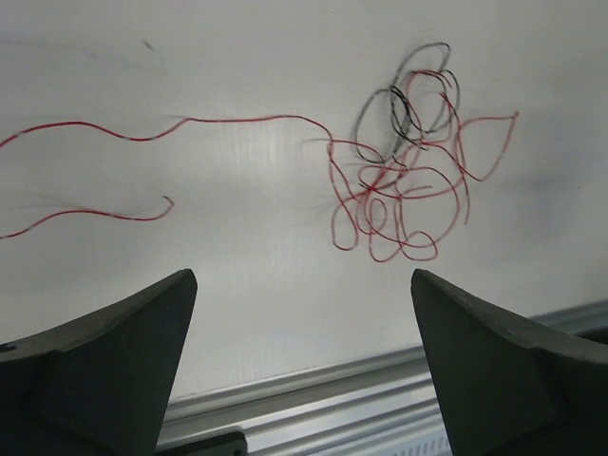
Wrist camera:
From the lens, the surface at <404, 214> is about 34.0 cm away.
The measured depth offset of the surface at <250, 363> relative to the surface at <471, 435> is 24.1 cm.
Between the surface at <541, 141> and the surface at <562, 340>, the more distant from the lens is the surface at <541, 141>.
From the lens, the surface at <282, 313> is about 32.7 cm away.
